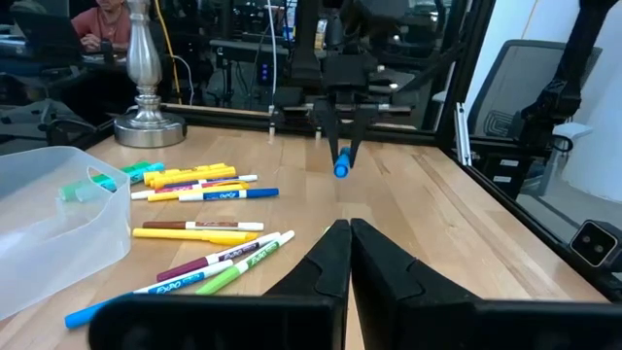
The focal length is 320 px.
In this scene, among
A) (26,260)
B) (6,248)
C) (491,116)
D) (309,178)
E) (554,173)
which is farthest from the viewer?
(491,116)

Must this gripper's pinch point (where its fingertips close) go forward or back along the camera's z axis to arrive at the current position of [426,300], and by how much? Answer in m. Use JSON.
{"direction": "back", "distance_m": 0.054}

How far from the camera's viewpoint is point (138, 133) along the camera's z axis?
0.581 meters

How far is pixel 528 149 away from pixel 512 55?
1.773 ft

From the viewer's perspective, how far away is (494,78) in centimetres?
117.6

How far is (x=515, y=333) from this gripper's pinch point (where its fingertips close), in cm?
7.6

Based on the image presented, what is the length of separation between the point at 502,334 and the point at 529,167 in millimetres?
979

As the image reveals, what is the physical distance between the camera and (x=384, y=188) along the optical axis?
21.39 inches

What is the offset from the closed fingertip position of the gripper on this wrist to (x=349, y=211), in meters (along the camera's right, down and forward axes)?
(0.042, 0.029, 0.348)

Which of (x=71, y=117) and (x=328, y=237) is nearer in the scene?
(x=328, y=237)

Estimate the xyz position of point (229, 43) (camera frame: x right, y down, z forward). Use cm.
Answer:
(-42.8, -68.7, 159.5)

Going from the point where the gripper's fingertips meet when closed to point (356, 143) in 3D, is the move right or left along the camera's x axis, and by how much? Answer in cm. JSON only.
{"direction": "right", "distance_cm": 4.6}

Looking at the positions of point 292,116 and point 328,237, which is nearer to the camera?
point 328,237

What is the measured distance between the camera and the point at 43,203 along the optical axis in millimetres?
367

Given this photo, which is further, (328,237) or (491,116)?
(491,116)

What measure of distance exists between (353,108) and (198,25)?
1.830 m

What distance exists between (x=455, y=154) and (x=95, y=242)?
71.7 centimetres

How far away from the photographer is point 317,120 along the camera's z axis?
1.369 feet

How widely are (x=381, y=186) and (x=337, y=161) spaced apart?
0.168 m

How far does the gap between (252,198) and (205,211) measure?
7.0 centimetres

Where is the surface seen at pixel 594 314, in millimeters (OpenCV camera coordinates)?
(30, 15, 34)

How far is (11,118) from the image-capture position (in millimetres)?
566

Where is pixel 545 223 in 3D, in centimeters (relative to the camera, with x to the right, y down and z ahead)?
(35.3, 6.9, 47.3)

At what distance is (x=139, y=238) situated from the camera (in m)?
0.352

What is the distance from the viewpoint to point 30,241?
32.8cm

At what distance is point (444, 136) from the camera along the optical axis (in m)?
0.777

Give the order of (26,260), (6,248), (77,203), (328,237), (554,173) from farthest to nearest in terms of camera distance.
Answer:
(554,173) → (77,203) → (6,248) → (26,260) → (328,237)
